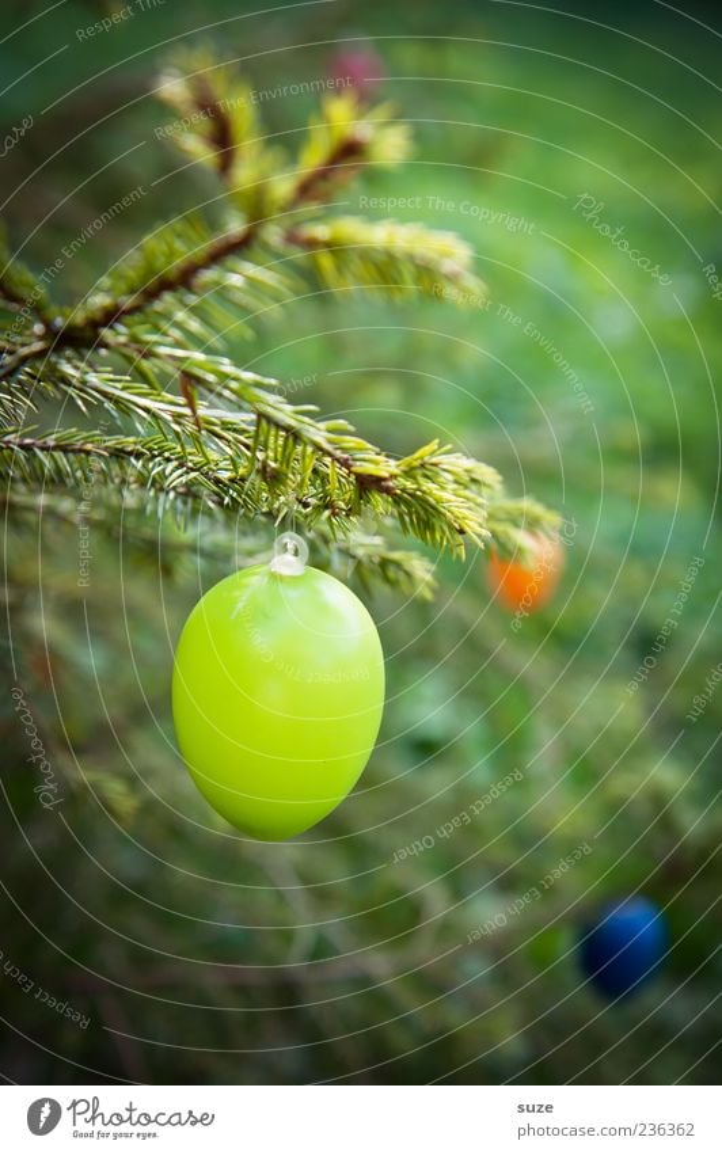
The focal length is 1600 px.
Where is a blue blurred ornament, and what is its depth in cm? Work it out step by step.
Pixel: (623, 945)
Edge pixels: (597, 988), (650, 900)
Apparent span = √((650 − 597)² + (988 − 900)²) = 103 px
True span ≈ 4.5 cm
Depth = focal length × true span / apparent span = 1600 × 4.5 / 103 = 69.9 cm
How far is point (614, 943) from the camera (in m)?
0.698
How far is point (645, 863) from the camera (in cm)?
78.5
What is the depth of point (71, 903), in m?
0.670
